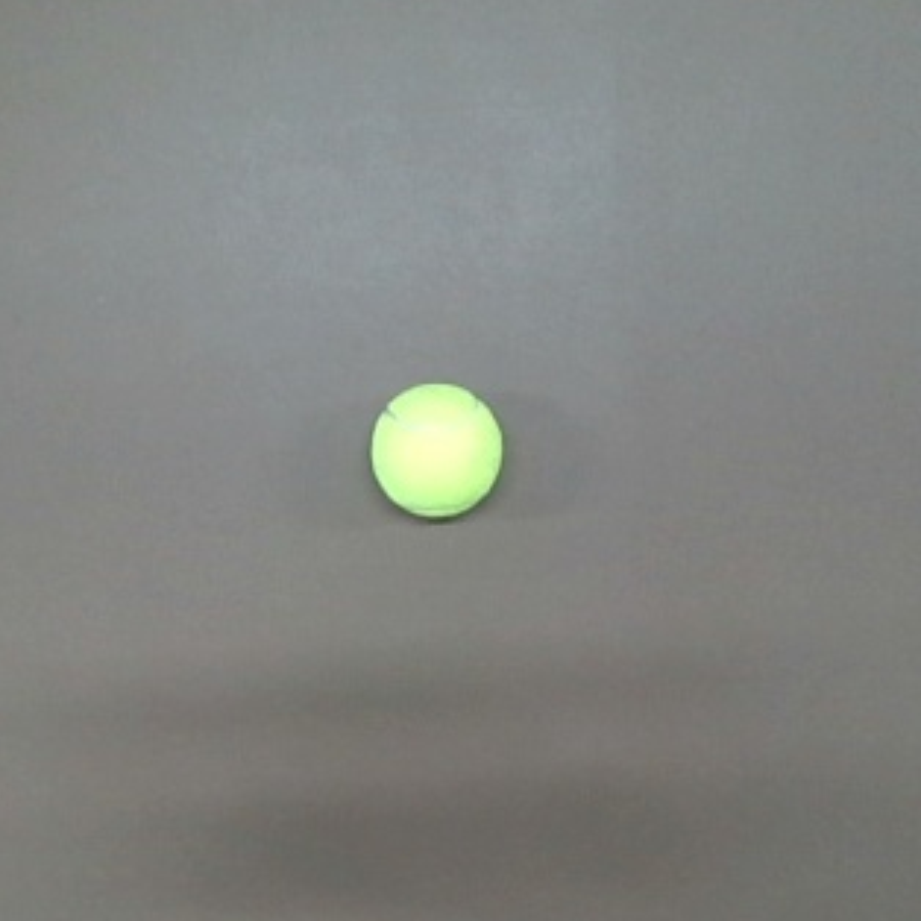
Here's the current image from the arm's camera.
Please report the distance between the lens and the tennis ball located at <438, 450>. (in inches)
Estimated at 22.0 in.
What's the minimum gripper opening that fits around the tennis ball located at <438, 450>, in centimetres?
Maybe 6.6 cm.
